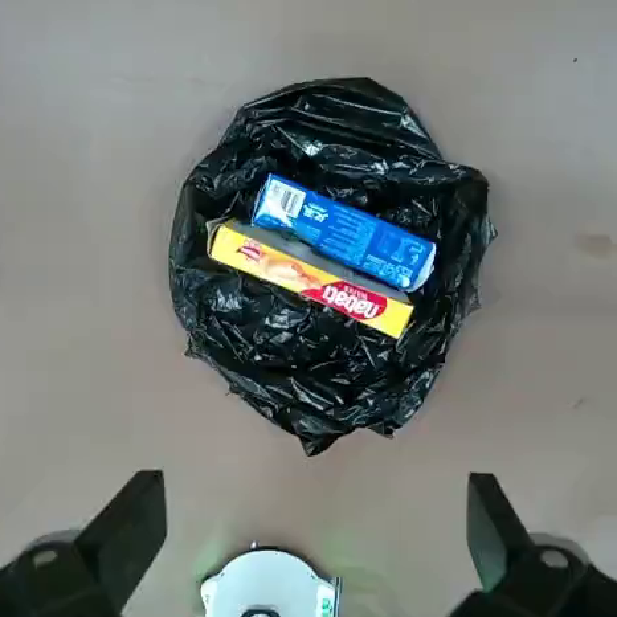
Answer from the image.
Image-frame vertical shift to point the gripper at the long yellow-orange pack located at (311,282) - Up
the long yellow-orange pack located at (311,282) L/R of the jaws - Left
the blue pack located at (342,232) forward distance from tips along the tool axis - 0.358m
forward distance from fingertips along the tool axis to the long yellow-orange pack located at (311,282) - 0.332m
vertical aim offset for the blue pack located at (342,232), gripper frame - Up by 0.086m
